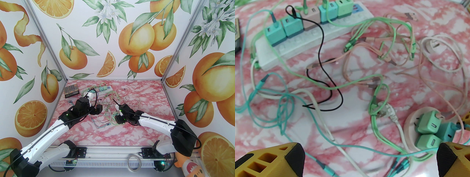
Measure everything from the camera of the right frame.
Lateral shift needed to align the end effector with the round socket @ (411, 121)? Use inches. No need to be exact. Around 4 inches to the right.
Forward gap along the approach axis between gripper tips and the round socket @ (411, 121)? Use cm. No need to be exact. Around 15 centimeters forward.
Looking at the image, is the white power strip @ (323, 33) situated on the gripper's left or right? Left, that's it.
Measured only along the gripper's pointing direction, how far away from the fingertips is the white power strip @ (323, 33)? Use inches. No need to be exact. The white power strip @ (323, 33): 11 inches.
